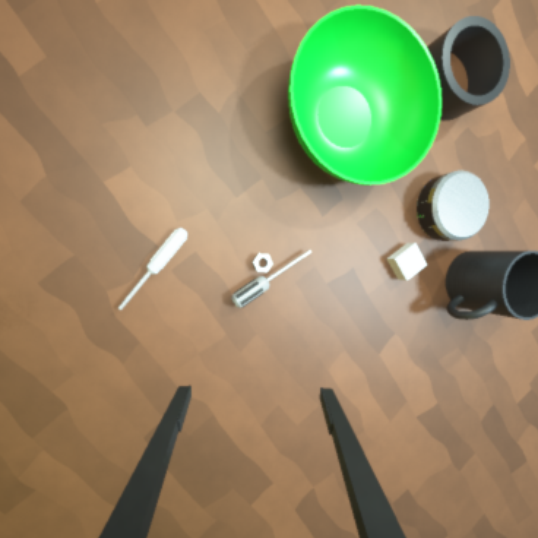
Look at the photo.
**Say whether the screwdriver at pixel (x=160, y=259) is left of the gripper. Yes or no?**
yes

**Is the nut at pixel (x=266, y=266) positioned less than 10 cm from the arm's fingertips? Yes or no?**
no

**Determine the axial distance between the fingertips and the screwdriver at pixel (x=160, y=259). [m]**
0.204

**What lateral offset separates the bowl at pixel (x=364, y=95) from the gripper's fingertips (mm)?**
127 right

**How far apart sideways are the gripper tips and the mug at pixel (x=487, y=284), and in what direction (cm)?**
27.1 right

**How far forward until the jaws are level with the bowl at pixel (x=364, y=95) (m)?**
0.320

